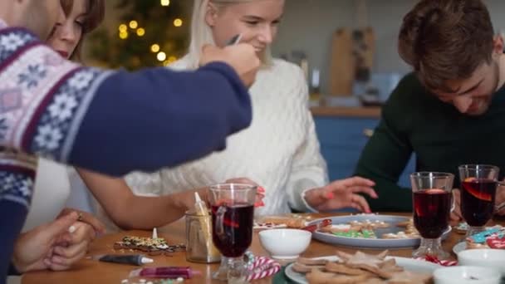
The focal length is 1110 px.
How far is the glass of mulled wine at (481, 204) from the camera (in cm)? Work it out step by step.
Edges: (476, 164), (480, 231)
True size ≈ 12.7 cm
Apparent size = √((480 − 476)² + (231 − 164)²) = 67 px
Distance from the camera = focal length × true size / apparent size = 1110 × 12.7 / 67 = 210.4 cm
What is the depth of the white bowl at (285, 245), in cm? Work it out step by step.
Edges: (259, 240), (311, 240)
True size ≈ 8.9 cm
Apparent size = 311 − 259 = 52 px
Distance from the camera = focal length × true size / apparent size = 1110 × 8.9 / 52 = 190.0 cm
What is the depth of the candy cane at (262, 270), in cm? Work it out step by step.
Edges: (247, 270), (279, 263)
True size ≈ 5.4 cm
Apparent size = √((279 − 247)² + (270 − 263)²) = 33 px
Distance from the camera = focal length × true size / apparent size = 1110 × 5.4 / 33 = 181.6 cm
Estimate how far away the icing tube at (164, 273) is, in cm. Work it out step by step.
Edges: (132, 271), (199, 273)
True size ≈ 10.9 cm
Apparent size = √((199 − 132)² + (273 − 271)²) = 67 px
Distance from the camera = focal length × true size / apparent size = 1110 × 10.9 / 67 = 180.6 cm
